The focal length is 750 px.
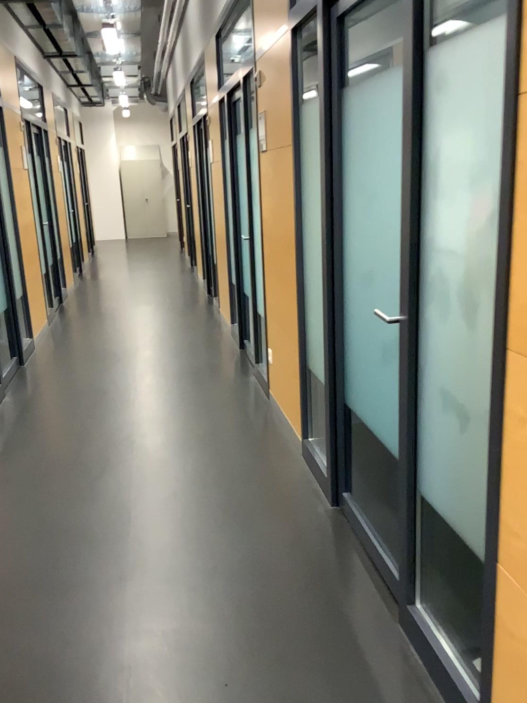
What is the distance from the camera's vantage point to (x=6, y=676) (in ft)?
7.31

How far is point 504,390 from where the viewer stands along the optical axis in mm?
1560

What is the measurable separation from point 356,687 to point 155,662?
620mm

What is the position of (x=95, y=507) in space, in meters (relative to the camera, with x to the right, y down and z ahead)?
(-0.77, 0.71, 3.38)

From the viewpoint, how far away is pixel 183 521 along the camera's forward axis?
10.6 ft

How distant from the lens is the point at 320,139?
297cm

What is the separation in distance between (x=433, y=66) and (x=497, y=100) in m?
0.46

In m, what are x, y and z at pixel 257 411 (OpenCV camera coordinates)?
(-0.04, 0.38, 4.66)

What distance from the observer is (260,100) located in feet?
13.3

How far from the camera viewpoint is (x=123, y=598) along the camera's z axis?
263 cm

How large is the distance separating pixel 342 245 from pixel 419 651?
164 centimetres

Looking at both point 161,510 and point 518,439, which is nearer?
point 518,439

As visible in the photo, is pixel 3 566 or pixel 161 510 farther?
pixel 161 510

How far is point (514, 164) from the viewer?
1455mm

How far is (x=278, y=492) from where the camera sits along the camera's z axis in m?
3.48

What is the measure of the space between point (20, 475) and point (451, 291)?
8.65ft

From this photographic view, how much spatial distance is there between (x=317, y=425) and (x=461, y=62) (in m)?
1.98

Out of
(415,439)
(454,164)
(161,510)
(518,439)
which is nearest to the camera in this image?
(518,439)

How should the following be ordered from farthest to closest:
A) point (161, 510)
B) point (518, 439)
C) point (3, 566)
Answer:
point (161, 510) → point (3, 566) → point (518, 439)

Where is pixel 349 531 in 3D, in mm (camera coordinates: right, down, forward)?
(357, 752, 3095)

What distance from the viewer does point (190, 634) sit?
95.1 inches

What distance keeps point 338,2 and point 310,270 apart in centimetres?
102
